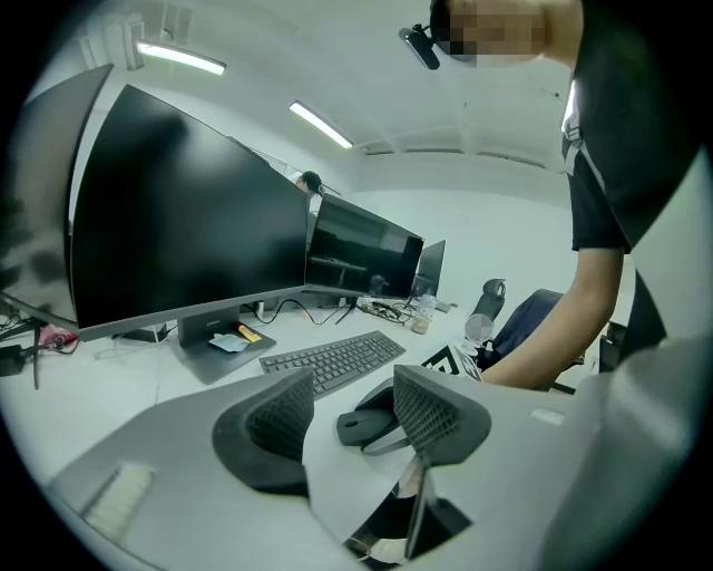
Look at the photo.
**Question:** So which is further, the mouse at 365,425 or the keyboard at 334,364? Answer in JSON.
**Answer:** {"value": "keyboard"}

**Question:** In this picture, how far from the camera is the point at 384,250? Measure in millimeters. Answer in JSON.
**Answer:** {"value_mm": 755}

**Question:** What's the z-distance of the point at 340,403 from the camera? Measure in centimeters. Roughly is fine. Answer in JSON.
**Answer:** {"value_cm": 28}

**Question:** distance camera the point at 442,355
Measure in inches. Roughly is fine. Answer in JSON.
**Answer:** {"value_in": 8}

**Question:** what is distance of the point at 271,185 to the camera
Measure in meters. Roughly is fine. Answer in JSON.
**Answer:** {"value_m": 0.35}

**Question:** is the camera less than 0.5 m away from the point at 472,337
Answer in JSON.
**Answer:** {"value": false}

